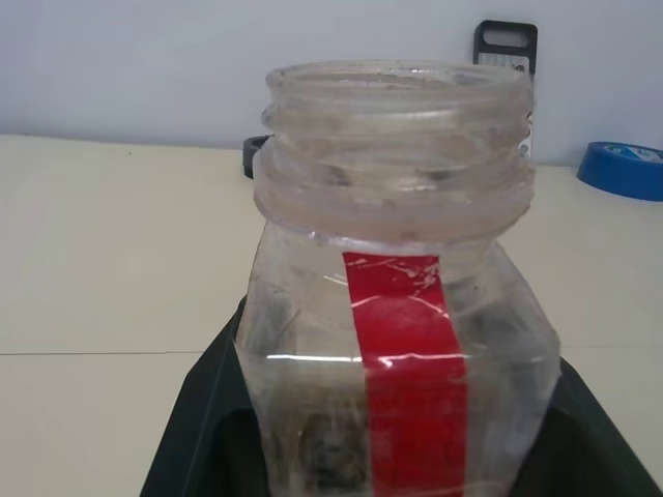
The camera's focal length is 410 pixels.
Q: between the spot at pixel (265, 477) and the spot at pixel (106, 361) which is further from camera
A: The spot at pixel (106, 361)
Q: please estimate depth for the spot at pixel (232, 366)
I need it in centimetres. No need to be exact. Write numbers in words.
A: Seven centimetres
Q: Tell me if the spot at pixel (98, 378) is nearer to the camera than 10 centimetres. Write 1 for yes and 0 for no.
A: 0
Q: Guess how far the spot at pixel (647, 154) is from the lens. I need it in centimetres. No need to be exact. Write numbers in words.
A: Fifty-nine centimetres
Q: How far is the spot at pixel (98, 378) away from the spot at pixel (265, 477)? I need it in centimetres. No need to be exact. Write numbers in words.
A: Nineteen centimetres
